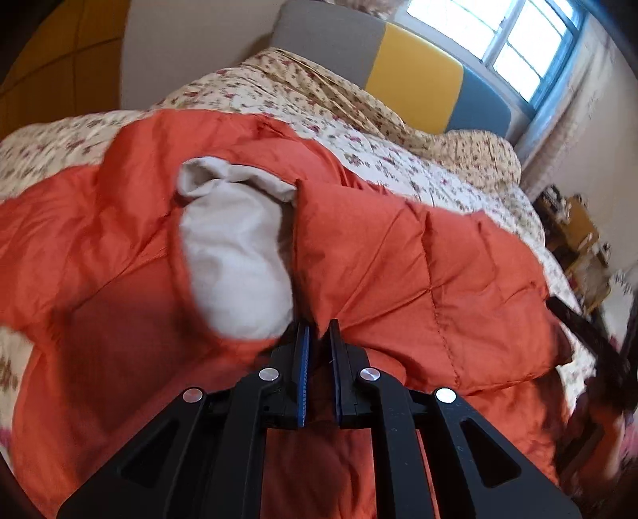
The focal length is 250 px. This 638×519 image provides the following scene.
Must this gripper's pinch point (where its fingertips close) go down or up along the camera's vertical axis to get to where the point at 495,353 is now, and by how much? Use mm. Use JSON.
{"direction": "down", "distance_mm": 25}

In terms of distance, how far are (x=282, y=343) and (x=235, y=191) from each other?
0.073m

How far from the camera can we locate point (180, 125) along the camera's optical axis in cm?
13.2

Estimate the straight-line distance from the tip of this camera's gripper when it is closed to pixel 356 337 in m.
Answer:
0.024

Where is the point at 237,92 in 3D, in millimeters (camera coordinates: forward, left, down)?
(405, 173, -370)

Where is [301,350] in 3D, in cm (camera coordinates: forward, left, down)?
(8.9, 0.7, 3.1)

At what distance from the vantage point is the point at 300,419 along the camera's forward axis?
6.2 cm

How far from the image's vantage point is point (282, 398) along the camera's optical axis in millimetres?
68

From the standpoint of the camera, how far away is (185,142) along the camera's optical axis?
0.134 m

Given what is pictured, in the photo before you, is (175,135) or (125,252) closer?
(125,252)

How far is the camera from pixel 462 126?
0.789m

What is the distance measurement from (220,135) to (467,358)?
0.733ft

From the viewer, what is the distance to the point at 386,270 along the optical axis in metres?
0.124

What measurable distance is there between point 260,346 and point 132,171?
0.443ft

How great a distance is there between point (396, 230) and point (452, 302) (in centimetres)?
6.1

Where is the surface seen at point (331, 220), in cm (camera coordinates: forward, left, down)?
(11.4, -0.6, -2.2)

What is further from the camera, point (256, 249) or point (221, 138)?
point (221, 138)

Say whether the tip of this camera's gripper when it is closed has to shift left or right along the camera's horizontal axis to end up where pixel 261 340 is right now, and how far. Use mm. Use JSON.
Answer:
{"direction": "left", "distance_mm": 25}

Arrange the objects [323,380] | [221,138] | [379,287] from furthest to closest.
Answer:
[221,138]
[379,287]
[323,380]

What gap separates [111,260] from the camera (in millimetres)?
97

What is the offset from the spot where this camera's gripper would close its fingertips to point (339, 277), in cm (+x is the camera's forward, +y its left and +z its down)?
(-2.0, -0.9, -3.0)

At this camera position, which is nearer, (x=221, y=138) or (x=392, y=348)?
(x=392, y=348)

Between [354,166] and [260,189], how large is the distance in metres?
0.208

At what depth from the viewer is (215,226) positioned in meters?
0.103

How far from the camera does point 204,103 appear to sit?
353 millimetres

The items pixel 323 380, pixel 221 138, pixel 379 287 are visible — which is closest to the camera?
pixel 323 380

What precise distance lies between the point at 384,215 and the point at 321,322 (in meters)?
0.066
